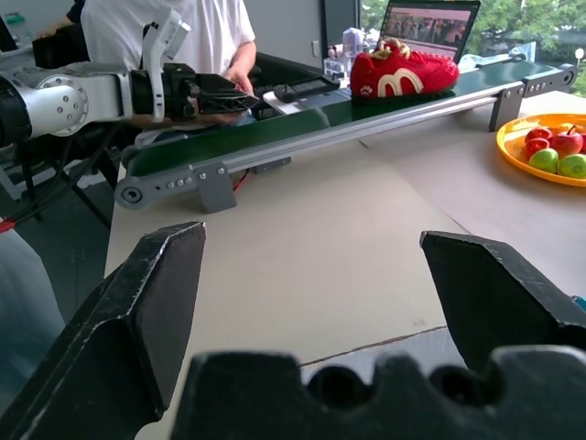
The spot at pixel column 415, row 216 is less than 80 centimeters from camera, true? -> yep
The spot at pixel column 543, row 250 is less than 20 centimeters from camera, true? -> nope
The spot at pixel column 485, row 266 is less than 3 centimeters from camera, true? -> nope
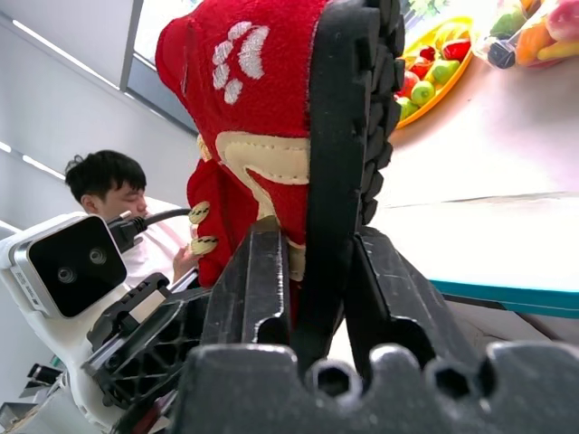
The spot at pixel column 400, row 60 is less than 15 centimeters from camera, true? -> yep
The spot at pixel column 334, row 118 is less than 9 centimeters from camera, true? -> yep
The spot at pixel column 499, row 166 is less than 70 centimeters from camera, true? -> yep
